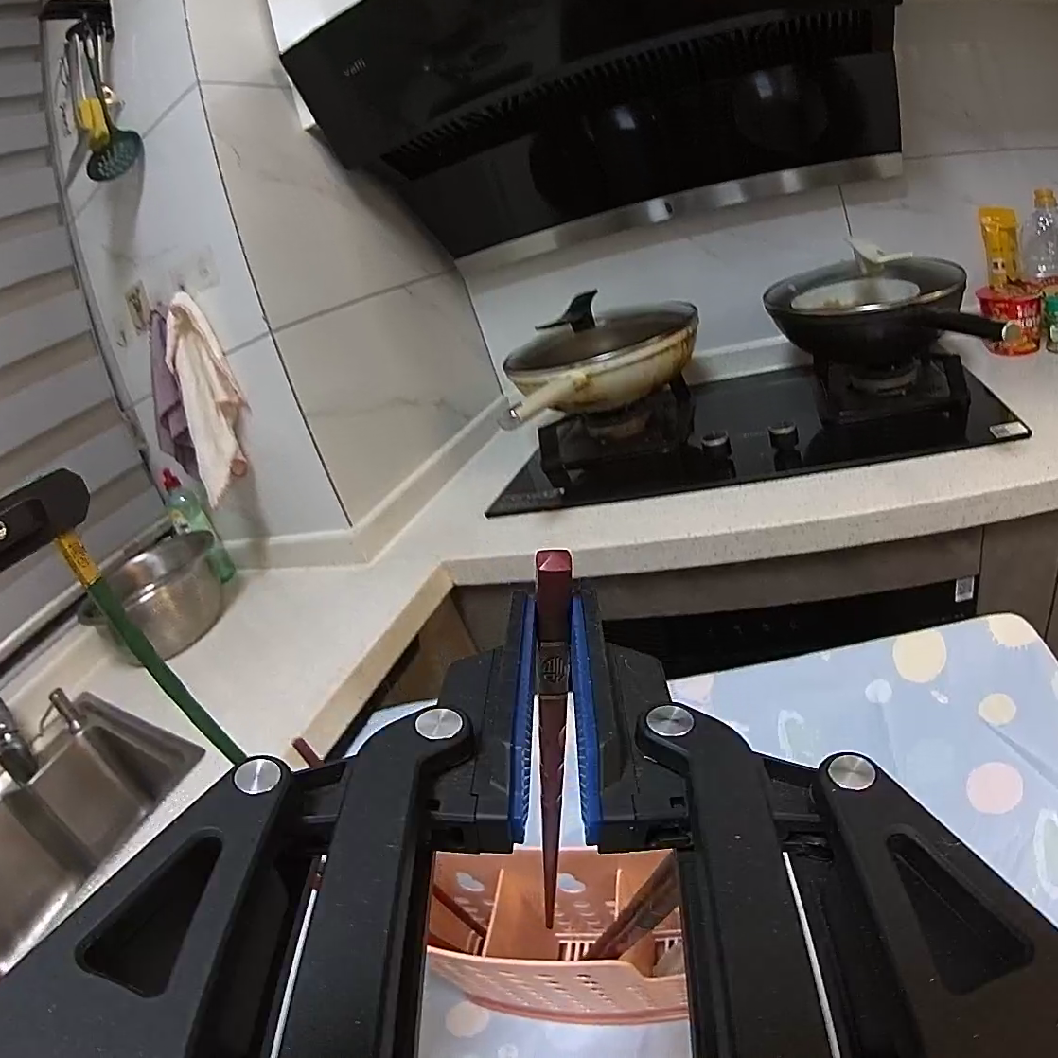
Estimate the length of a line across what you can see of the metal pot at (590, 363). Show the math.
Actual span: about 29.9 cm
Opposite edges: (504, 368), (695, 332)
Span in pixels = sqrt((695 - 504)^2 + (368 - 332)^2) = 194 px
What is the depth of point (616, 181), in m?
0.947
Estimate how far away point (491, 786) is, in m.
0.070
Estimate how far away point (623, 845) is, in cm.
6.4
